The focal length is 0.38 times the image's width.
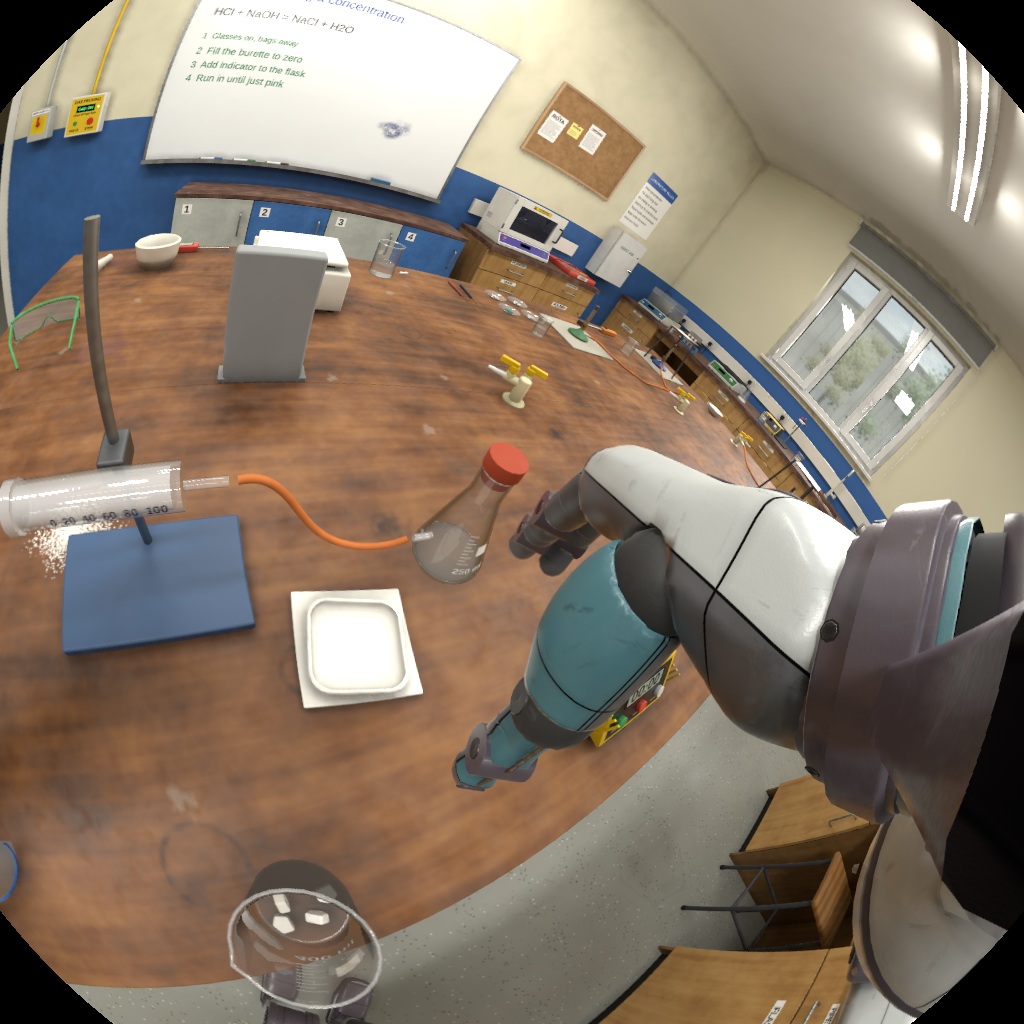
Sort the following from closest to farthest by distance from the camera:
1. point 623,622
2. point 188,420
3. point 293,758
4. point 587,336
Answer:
1. point 623,622
2. point 293,758
3. point 188,420
4. point 587,336

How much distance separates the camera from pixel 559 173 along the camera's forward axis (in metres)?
1.99

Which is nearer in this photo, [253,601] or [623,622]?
[623,622]

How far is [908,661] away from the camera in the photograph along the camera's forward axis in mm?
23

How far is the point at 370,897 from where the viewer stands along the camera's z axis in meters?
0.18

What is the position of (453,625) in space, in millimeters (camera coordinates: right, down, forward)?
(-61, 118, 391)

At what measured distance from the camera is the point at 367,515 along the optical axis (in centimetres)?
42.3

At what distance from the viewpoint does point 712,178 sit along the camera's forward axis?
2.31 meters

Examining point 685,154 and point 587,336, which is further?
point 685,154

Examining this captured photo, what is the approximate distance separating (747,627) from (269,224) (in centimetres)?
223.6

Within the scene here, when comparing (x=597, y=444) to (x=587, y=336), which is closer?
(x=597, y=444)

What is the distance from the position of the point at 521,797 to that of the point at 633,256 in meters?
3.61

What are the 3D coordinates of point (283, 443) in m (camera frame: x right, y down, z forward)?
(-0.281, -0.084, 0.420)

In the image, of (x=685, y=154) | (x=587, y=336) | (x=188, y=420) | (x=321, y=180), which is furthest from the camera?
(x=685, y=154)

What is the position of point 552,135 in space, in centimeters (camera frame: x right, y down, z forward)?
(26.4, -245.2, 169.8)

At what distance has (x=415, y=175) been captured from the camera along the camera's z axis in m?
1.66

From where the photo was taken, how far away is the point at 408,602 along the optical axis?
0.38m

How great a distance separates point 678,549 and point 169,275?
3.288 ft

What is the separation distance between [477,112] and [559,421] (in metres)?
2.26

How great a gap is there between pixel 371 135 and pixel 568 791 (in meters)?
2.68

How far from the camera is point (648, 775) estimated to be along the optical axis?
1314mm

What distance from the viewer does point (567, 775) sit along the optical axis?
0.33 meters

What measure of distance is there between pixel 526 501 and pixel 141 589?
0.49 m
